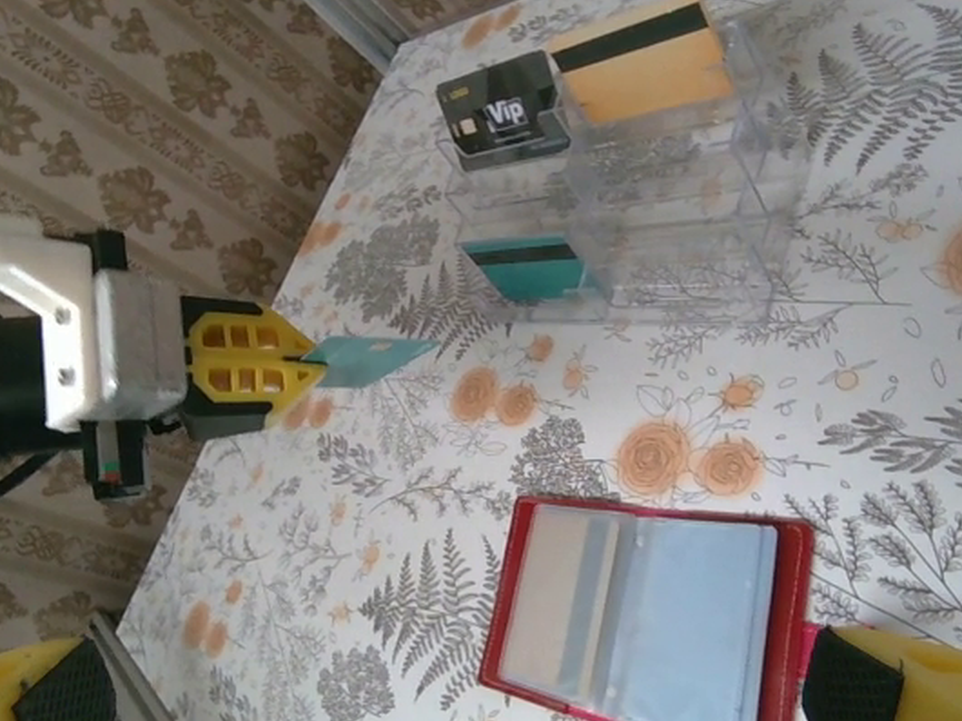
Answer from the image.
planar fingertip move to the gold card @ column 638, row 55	91 mm to the right and 77 mm up
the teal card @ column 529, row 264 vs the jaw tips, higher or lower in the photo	higher
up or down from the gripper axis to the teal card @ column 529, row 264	down
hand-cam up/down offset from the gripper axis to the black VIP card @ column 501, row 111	48 mm up
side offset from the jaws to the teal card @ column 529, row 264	49 mm to the right
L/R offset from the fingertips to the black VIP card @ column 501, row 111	31 mm to the right
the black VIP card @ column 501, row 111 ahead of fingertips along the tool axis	382 mm
